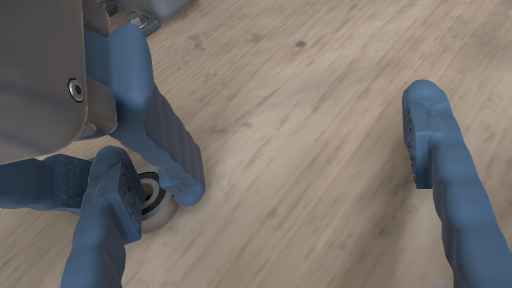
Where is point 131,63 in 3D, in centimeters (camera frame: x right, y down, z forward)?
(-2.8, -1.8, 8.3)

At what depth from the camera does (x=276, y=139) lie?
0.704ft

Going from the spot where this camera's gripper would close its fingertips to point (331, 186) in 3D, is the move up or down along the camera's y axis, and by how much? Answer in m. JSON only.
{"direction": "down", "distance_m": 0.022}

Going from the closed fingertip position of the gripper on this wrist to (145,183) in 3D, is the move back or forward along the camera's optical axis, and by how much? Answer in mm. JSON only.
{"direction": "forward", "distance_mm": 23}

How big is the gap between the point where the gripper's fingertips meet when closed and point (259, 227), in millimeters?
41

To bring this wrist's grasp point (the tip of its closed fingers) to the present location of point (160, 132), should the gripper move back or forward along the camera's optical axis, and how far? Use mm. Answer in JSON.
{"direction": "back", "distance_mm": 64}

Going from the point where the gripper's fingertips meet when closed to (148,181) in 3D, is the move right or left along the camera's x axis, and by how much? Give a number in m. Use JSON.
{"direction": "left", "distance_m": 0.061}

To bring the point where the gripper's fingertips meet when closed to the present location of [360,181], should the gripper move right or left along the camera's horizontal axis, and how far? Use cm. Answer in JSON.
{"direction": "right", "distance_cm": 4.7}

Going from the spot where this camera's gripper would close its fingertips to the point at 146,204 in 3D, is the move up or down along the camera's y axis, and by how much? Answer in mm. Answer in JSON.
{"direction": "down", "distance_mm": 31}

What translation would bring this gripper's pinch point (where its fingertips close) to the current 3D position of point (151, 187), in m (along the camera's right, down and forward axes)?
(-0.060, 0.024, 0.025)

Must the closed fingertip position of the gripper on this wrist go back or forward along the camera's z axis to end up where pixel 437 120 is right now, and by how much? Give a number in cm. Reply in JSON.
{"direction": "back", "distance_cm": 4.1}

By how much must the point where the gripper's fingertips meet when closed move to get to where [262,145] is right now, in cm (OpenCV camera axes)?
(0.0, 0.1, 3.7)

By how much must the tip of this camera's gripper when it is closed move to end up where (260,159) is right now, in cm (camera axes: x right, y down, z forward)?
(-0.2, 0.9, 3.1)

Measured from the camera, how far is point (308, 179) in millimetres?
192

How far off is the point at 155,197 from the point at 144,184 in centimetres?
1.3

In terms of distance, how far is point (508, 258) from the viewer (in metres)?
0.081

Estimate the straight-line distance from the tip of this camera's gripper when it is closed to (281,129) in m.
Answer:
0.044

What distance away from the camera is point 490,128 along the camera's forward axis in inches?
7.44

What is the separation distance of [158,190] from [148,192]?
0.015m
